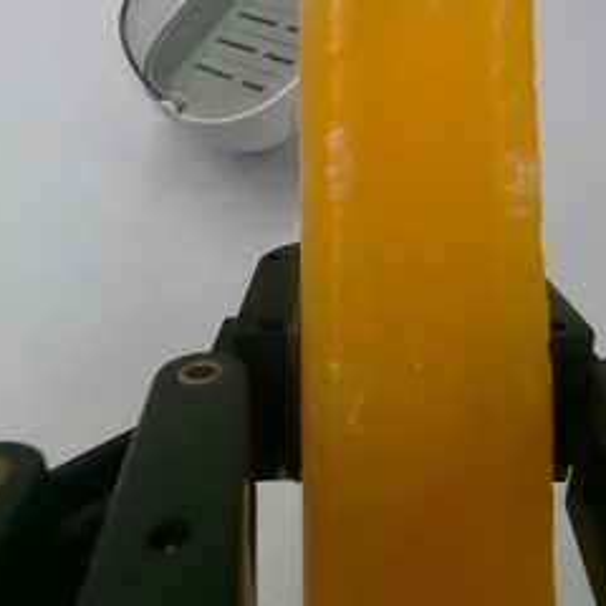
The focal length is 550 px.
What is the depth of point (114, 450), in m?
0.073
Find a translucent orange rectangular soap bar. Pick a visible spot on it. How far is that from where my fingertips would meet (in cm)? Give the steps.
Where the fingertips would meet: at (377, 279), depth ≈ 10.8 cm
Translucent orange rectangular soap bar: at (425, 334), depth ≈ 7.4 cm
Forward = object depth − fingertip depth = 7.4 − 10.8 = -3.4 cm
Right of the fingertips ≈ 0.5 cm
Down from the fingertips ≈ 0.9 cm
Straight-line distance = √(forward² + right² + down²) = √((-3.4)² + 0.5² + 0.9²) = 3.6 cm
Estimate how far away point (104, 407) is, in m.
0.234
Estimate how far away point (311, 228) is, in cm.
7.7
